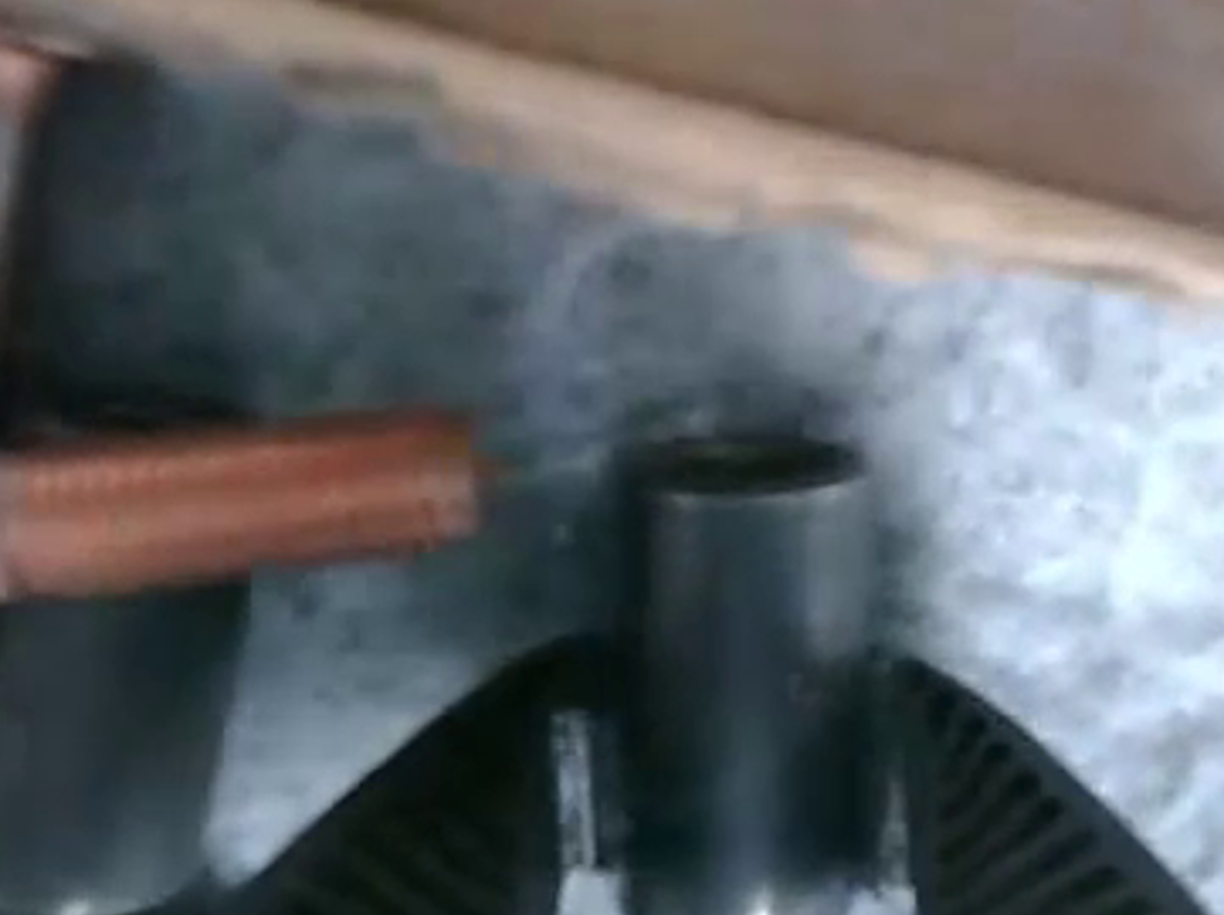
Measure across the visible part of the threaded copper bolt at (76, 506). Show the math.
Actual size ~ 1.0 cm
Edge pixels: (69, 444), (86, 596)
Size in the image = sqrt((86 - 69)**2 + (596 - 444)**2) = 153 px
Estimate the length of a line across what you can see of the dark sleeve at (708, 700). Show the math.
Actual size ~ 2.0 cm
Edge pixels: (607, 704), (879, 695)
Size in the image = sqrt((879 - 607)**2 + (704 - 695)**2) = 272 px
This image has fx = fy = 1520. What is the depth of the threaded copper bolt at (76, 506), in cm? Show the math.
Depth = focal length * actual size / size in the image = 1520 * 1.0 / 153 = 9.9 cm
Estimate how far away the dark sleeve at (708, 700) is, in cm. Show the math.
Depth = focal length * actual size / size in the image = 1520 * 2.0 / 272 = 11.2 cm
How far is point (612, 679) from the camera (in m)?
0.12
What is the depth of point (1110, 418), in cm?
12.0
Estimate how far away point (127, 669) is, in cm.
10.8
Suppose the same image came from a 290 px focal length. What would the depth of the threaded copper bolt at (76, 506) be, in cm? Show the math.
Depth = focal length * actual size / size in the image = 290 * 1.0 / 153 = 1.9 cm
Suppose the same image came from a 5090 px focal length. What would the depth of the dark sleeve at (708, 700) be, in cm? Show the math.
Depth = focal length * actual size / size in the image = 5090 * 2.0 / 272 = 37.4 cm
